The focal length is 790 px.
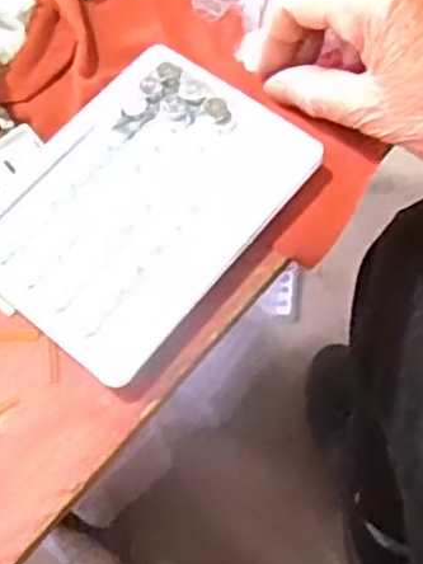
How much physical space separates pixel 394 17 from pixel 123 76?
12.3cm

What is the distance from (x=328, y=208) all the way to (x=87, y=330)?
0.365 feet

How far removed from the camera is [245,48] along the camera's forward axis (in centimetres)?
36.8

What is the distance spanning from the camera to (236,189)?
32.6 cm

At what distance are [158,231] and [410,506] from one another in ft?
0.747

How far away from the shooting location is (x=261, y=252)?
323 mm

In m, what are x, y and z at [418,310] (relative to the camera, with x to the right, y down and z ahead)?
(0.105, 0.014, 0.406)

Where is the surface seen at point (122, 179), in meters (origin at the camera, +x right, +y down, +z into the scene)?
(-0.037, -0.043, 0.331)

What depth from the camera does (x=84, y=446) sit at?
0.297 metres

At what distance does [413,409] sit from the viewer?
16.54 inches

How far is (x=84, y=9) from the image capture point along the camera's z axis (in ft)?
1.220

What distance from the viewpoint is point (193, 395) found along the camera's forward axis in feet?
2.512

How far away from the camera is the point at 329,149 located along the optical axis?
1.117 ft

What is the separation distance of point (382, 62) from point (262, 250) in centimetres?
8.8

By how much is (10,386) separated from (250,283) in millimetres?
102

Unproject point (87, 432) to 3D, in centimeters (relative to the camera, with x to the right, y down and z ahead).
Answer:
(-4.6, 5.5, 29.9)

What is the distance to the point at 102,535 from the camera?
30.07 inches
